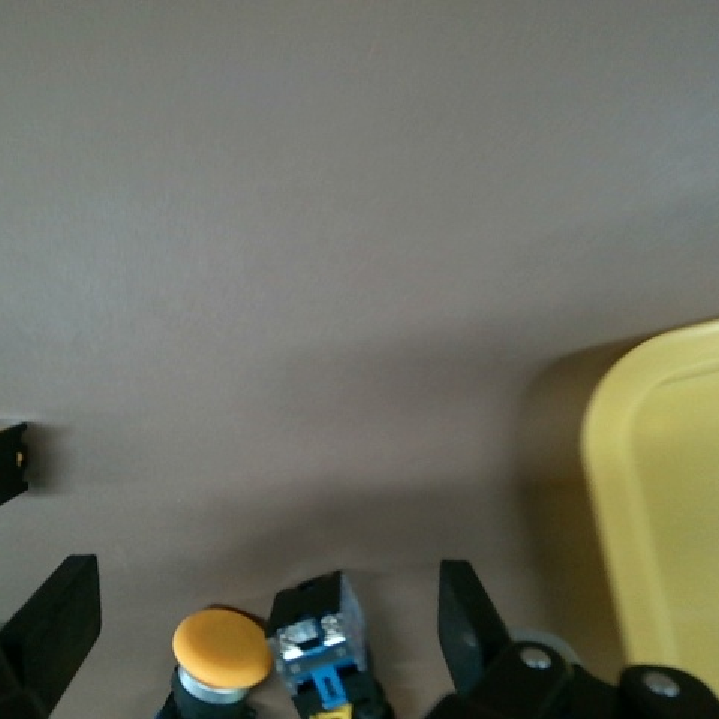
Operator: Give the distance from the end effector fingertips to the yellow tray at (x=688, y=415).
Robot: About 16.6 centimetres from the yellow tray at (x=688, y=415).
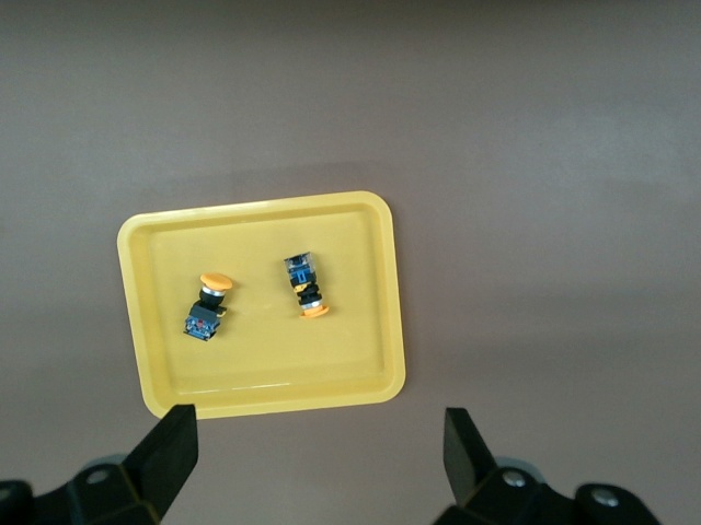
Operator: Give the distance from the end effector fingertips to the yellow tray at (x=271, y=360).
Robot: About 41.1 centimetres from the yellow tray at (x=271, y=360).
